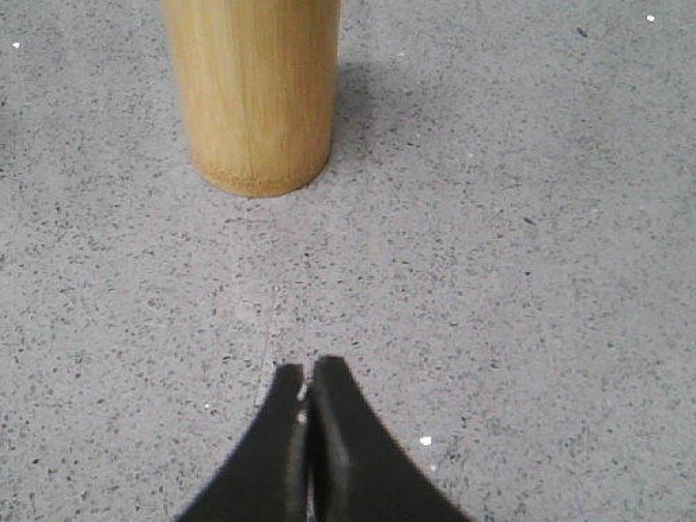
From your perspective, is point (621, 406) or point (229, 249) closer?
point (621, 406)

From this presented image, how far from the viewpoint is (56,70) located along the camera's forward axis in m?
0.40

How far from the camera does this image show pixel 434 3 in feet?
1.54

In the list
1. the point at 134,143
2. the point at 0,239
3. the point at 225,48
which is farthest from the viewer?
the point at 134,143

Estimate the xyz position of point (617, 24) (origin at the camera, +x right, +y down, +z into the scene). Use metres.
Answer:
(0.180, -0.159, 0.468)

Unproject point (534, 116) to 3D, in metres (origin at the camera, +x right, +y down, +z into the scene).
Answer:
(0.110, -0.085, 0.409)

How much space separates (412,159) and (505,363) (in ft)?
0.42

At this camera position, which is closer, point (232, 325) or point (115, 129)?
point (232, 325)

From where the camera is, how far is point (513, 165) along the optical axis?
38.4 centimetres

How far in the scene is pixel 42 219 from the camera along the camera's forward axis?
338mm

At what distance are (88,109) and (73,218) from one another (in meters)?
0.08

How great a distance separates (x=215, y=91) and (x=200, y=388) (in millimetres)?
128

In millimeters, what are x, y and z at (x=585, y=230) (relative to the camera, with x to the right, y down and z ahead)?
(121, -16, 360)

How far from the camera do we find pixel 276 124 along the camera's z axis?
1.049ft

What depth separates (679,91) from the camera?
431mm

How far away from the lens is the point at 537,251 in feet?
1.15

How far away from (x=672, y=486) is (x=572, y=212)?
140mm

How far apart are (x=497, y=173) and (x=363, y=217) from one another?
8.2cm

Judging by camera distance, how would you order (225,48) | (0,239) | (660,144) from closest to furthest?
(225,48), (0,239), (660,144)

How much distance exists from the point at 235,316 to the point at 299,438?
0.23 meters

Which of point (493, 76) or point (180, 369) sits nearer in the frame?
point (180, 369)

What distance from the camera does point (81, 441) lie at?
27.6 cm

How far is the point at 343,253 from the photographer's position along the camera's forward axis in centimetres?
34.0
